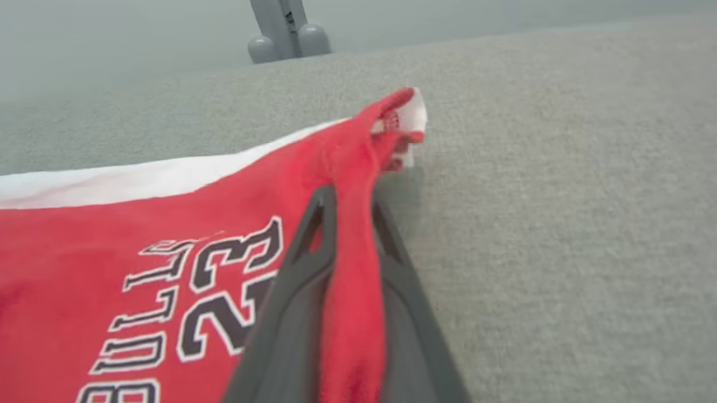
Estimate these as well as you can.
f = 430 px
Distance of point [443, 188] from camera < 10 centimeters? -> no
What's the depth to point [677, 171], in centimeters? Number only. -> 16.5
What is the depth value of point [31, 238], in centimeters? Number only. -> 15.8
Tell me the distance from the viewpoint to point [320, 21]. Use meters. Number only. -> 0.557
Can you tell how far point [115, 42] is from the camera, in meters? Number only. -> 0.583
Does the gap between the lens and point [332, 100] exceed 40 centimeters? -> no
